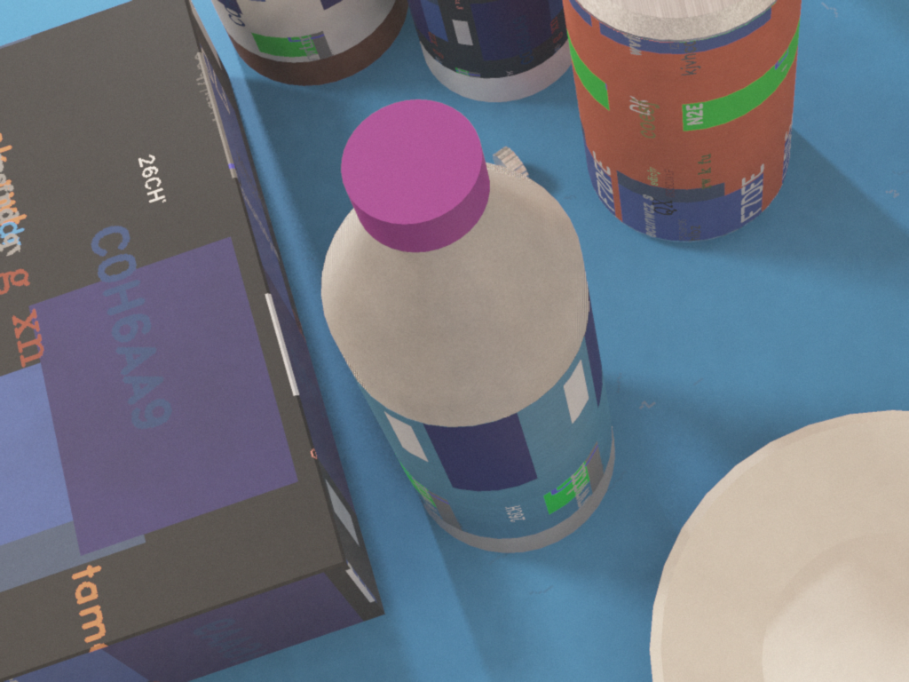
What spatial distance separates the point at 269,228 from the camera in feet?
1.753

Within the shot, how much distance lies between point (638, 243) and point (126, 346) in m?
0.168

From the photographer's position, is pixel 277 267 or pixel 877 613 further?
pixel 277 267

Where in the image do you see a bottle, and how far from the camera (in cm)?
(470, 330), 36.3 cm

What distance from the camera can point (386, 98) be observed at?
562 mm

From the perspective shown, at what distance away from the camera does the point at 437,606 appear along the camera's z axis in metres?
0.486

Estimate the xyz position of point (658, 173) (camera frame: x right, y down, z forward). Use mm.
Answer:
(61, -50, 480)

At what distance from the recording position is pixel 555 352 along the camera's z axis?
14.90 inches

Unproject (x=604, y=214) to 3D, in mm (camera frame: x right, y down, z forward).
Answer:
(50, -42, 531)

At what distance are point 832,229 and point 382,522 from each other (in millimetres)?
171

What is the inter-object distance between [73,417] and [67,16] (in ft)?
0.645

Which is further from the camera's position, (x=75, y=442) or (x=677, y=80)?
(x=75, y=442)

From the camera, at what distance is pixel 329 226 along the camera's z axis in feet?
1.787

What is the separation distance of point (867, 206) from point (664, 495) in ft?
0.384

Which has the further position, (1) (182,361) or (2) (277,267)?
(2) (277,267)

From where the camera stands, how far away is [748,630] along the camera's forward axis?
1.517 feet

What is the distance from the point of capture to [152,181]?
49.5cm

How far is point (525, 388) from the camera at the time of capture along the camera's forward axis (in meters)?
0.381
